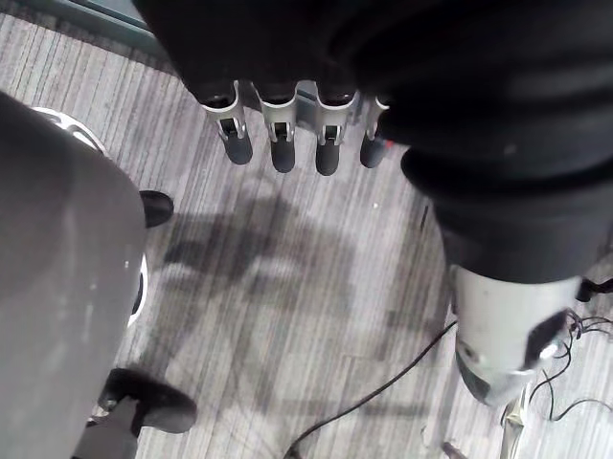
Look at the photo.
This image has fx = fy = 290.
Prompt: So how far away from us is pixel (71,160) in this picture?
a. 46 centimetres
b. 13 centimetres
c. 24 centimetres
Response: b. 13 centimetres

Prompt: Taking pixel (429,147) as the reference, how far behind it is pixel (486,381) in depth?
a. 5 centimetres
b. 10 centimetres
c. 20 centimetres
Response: a. 5 centimetres

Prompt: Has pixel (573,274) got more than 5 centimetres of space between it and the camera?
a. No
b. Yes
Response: b. Yes

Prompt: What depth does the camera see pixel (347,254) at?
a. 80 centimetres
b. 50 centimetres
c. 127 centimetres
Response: b. 50 centimetres

